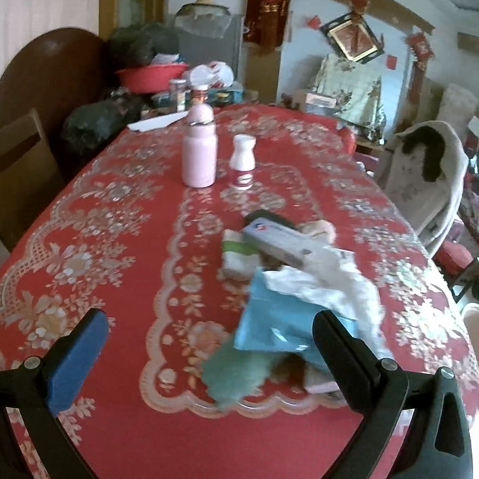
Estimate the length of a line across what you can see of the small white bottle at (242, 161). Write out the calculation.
Actual size ≈ 4.7 cm
Endpoints: (229, 161), (255, 162)
Size in the image = √((255 - 229)² + (162 - 161)²) = 26 px
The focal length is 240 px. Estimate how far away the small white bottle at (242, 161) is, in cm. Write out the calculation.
Depth = focal length · actual size / size in the image = 240 · 4.7 / 26 = 43.4 cm
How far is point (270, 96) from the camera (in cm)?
232.5
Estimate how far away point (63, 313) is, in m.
0.220
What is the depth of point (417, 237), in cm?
35.0
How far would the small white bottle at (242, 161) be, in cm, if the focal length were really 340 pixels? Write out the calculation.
Depth = focal length · actual size / size in the image = 340 · 4.7 / 26 = 61.5 cm
